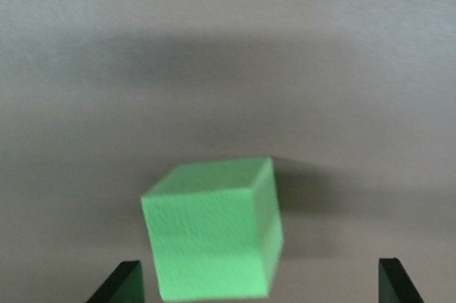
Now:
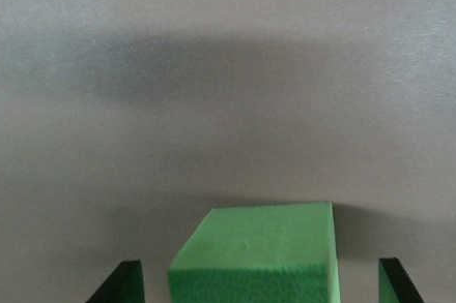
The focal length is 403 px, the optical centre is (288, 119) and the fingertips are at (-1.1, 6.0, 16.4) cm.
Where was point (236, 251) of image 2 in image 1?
[191, 187]
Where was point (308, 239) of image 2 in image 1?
[244, 176]
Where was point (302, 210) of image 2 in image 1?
[249, 162]
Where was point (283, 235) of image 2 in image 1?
[227, 175]
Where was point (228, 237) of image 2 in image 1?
[190, 179]
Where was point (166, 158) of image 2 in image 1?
[151, 130]
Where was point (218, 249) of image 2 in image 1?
[179, 186]
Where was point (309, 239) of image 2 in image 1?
[245, 176]
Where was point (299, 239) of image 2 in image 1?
[237, 177]
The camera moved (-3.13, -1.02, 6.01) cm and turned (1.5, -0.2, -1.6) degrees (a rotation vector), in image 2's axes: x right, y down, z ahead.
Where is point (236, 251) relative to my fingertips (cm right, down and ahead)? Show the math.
Match in image 1: (191, 187)
Lens distortion: small
With the camera's turn undone = (191, 187) rotated by (-1.5, 0.2, 1.6) degrees = (190, 195)
Disparity in y = 195 − 251 = -56 px
Pixels from centre = 195 − 119 = 76 px
Depth = (focal length × move down − pixels from centre × move ahead) / disparity = (403 × (-1.02) − 76 × 6.01) / (-56) = (-411.06 − 456.76) / (-56) = -867.82 / (-56) = 15.5 cm
Right of the camera = (x − centre x) × depth / focal length = (236 − 288) × 15.5 / 403 = -2.0 cm
Down from the camera = (y − centre y) × depth / focal length = (251 − 119) × 15.5 / 403 = 5.1 cm
From the fingertips = (right, down, depth) − fingertips = (-2.0, 5.1, 15.5) − (-1.1, 6.0, 16.4) = (-0.9, -0.9, -0.9) cm
Is that point where the fingertips would close? yes
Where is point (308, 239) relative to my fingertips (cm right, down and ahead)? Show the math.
Match in image 1: (244, 176)
Lens distortion: small
With the camera's turn undone = (244, 176) rotated by (-1.5, 0.2, 1.6) degrees = (244, 186)
Disparity in x = 244 − 308 = -64 px
Pixels from centre = 244 − 288 = -44 px
Depth = (focal length × move right − pixels from centre × move ahead) / disparity = (403 × (-3.13) − (-44) × 6.01) / (-64) = (-1261.39 − (-264.44)) / (-64) = -996.95 / (-64) = 15.6 cm
Right of the camera = (x − centre x) × depth / focal length = (308 − 288) × 15.6 / 403 = 0.8 cm
Down from the camera = (y − centre y) × depth / focal length = (239 − 119) × 15.6 / 403 = 4.6 cm
From the fingertips = (right, down, depth) − fingertips = (0.8, 4.6, 15.6) − (-1.1, 6.0, 16.4) = (1.9, -1.4, -0.8) cm
Is that point where the fingertips would close? maybe
